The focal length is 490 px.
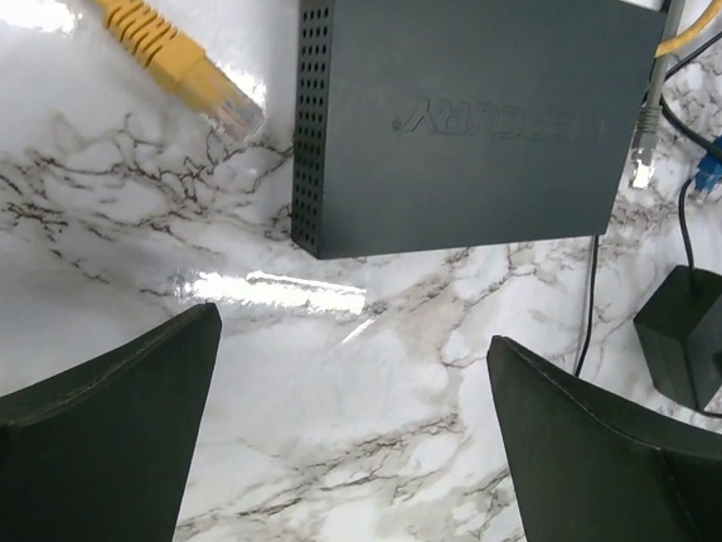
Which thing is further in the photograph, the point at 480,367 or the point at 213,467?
the point at 480,367

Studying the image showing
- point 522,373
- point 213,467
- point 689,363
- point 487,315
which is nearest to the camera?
point 522,373

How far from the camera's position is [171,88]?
0.430 ft

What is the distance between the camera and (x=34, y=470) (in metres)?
0.07

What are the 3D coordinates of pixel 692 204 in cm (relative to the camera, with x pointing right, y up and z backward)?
(23.1, 4.6, -33.8)

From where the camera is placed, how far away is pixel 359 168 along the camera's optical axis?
16.2 centimetres

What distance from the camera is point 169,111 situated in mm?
153

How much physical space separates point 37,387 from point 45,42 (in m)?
0.10

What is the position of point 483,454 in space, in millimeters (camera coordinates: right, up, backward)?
(76, -114, -300)

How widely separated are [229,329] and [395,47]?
11.4cm

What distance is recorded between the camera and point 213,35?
0.500 feet

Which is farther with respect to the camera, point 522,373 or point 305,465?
point 305,465

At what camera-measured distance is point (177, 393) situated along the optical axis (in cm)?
11.7

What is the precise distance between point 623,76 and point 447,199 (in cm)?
10.1

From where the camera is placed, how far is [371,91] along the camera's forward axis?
155mm

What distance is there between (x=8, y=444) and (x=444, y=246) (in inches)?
6.10

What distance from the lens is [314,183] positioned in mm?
163

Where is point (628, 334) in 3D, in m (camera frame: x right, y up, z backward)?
(0.192, -0.046, -0.348)

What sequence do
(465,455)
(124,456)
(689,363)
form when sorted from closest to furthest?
1. (124,456)
2. (465,455)
3. (689,363)

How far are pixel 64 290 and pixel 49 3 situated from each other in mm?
79

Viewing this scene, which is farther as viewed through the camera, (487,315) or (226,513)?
(487,315)

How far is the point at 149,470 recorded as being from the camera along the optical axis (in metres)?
0.10

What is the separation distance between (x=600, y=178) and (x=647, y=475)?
188 mm
